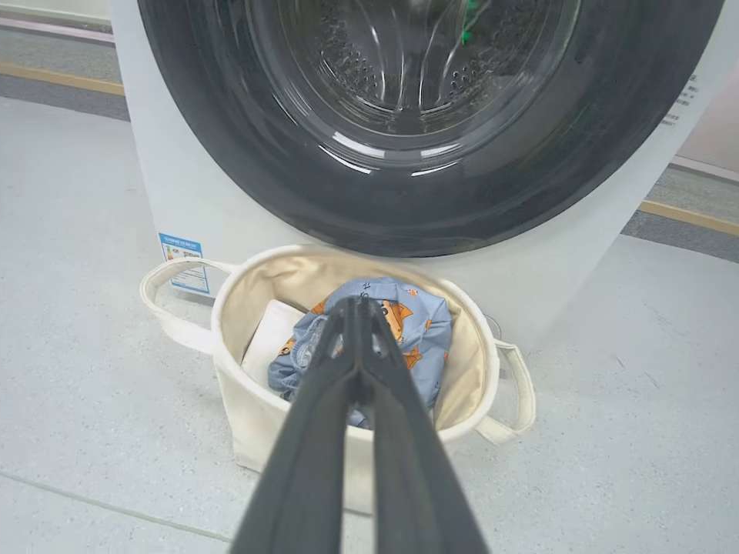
Question: How much extra depth does the spot at [575, 381] have over the spot at [434, 366]? Use a full sentence.
Answer: The depth gap between the spot at [434, 366] and the farther spot at [575, 381] is 0.223 m.

Question: Going by depth from the camera, is the spot at [78, 93] the nearer one relative to the spot at [280, 39]? Reply YES or NO.
Answer: NO

Question: What's the distance from my viewpoint to the spot at [498, 188]? Use a full sentence.
Answer: From the lens, the spot at [498, 188] is about 0.391 m away.

Question: Is it more than 0.3 m from the camera to the spot at [532, 242]? Reply YES or NO.
Answer: YES

Question: Depth to the spot at [226, 28], please. Use a full sentence.
Answer: Seen from the camera, the spot at [226, 28] lies at a depth of 0.362 m.

Question: Now find how far the spot at [498, 188] is from the spot at [434, 366]. Reply in plain English.
Answer: Straight-line distance, the spot at [434, 366] to the spot at [498, 188]: 0.210 m.

